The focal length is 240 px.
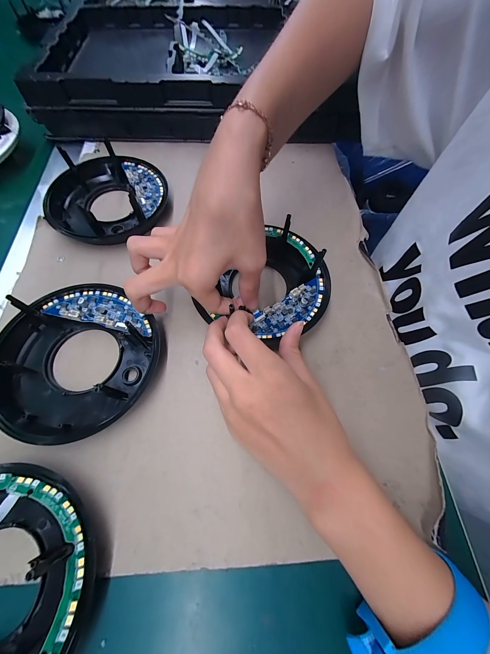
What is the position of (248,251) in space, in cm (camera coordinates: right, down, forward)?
(0.2, -4.9, 15.6)

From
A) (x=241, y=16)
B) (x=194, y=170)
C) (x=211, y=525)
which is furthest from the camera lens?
(x=241, y=16)

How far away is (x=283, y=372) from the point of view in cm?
15.0

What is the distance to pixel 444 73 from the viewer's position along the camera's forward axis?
0.176 metres

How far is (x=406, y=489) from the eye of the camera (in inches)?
6.83

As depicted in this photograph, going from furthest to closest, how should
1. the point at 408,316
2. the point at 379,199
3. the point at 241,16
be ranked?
1. the point at 379,199
2. the point at 241,16
3. the point at 408,316

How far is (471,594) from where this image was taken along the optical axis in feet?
0.402

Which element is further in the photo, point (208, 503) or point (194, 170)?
point (194, 170)

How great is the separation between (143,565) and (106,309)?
0.616ft

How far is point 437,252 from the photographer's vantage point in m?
0.206

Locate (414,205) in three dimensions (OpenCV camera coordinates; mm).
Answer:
(157, -112, 222)

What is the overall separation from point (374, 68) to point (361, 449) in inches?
11.73

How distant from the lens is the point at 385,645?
118mm

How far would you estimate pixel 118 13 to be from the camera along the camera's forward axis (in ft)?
1.233

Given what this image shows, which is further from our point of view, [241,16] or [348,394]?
[241,16]

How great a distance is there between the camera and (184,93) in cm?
29.7

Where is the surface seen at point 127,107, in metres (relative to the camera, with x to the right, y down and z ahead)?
(-0.147, -0.274, 0.300)

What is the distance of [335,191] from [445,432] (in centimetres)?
28.5

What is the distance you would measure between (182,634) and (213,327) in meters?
0.184

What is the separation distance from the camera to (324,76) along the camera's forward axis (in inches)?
7.13

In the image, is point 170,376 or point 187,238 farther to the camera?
point 170,376

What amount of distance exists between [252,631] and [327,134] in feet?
1.648

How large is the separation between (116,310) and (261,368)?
145 mm
